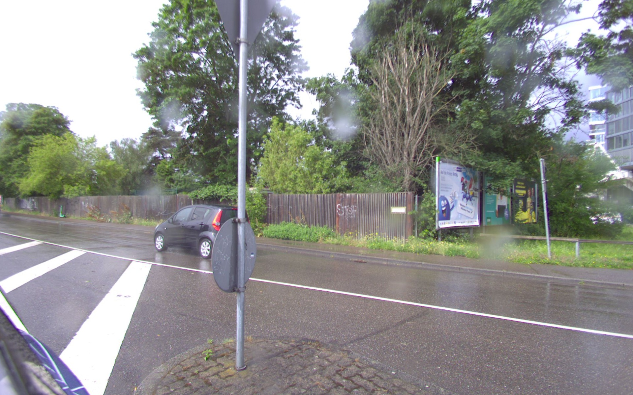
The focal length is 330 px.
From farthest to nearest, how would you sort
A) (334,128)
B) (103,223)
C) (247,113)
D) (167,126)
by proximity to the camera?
(167,126)
(103,223)
(334,128)
(247,113)

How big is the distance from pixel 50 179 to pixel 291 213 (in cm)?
2987

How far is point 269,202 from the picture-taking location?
1635cm

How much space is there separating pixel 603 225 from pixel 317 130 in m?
18.0

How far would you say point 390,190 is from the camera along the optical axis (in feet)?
42.2

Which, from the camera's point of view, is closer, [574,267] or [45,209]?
[574,267]

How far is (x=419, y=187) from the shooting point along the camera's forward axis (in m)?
14.7

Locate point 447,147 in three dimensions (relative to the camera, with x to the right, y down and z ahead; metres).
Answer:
(5.00, -1.74, 12.09)

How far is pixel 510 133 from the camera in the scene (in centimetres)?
1316

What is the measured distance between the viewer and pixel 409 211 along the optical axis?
1185 cm

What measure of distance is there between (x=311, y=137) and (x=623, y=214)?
63.3 feet

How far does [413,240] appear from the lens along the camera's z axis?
11634 millimetres

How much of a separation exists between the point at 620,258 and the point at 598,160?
17329 mm

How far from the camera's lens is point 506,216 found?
56.0ft

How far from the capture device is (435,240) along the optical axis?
11739mm

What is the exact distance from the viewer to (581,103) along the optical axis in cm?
1188

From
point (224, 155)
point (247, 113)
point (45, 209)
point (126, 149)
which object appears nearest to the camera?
point (247, 113)

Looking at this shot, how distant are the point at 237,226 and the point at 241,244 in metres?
0.51

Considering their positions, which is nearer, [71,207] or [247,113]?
[247,113]

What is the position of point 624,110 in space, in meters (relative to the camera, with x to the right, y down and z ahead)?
(11.28, -3.02, 11.86)

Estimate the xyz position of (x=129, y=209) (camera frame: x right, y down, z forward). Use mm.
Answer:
(-13671, 923, 24683)

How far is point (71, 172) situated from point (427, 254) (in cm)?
3513

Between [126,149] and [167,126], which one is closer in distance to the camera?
[167,126]
